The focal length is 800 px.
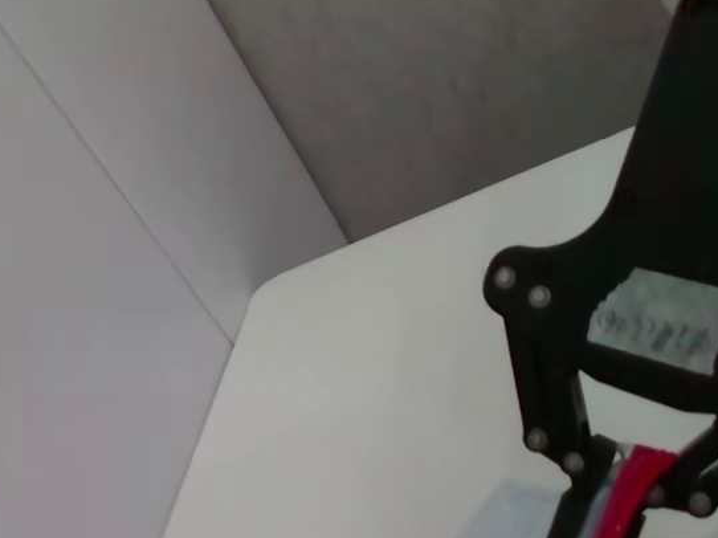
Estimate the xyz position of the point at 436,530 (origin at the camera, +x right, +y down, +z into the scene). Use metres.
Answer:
(0.041, 0.137, 0.421)

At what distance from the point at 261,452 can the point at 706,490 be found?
0.395 meters

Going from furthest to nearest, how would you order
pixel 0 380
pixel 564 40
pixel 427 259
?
1. pixel 564 40
2. pixel 427 259
3. pixel 0 380

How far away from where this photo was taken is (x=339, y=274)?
700mm

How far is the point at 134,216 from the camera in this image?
631 mm

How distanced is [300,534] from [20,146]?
31.1 centimetres

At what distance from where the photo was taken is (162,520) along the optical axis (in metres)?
0.545

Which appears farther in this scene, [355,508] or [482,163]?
[482,163]

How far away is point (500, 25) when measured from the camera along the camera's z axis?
0.876 metres

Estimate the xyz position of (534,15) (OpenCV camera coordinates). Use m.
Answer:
(0.185, -0.267, 0.866)

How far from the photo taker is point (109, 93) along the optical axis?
65.3 cm

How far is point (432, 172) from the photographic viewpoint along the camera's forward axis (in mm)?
991

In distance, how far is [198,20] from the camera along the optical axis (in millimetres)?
847

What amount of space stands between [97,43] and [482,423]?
0.439 m

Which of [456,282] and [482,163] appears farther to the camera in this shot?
[482,163]

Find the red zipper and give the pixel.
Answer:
(635, 494)

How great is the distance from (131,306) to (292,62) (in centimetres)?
42.7

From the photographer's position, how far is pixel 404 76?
3.008ft
